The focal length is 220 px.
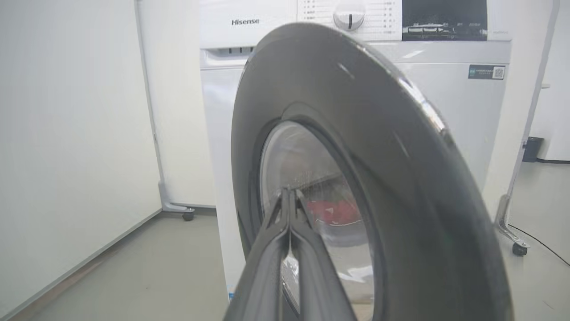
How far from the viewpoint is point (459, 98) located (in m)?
0.361

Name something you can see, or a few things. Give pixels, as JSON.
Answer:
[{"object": "white wall", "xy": [66, 133]}]
